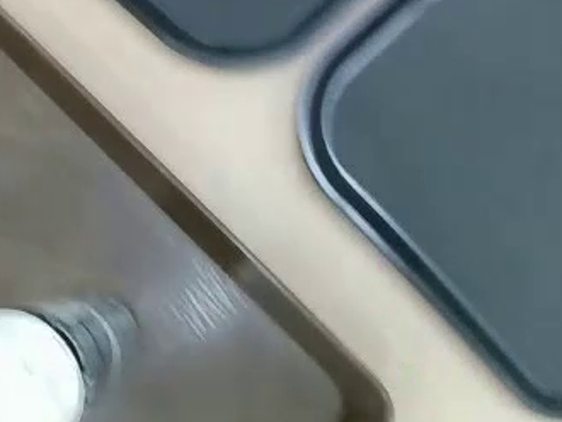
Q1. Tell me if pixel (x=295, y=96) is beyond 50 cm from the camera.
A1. no

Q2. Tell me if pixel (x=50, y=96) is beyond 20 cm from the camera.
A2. yes

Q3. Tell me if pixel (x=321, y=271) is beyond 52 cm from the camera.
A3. no

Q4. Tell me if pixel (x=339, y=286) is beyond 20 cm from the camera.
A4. yes

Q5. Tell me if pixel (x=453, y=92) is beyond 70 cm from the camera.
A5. no

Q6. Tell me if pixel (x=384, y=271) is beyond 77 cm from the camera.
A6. no

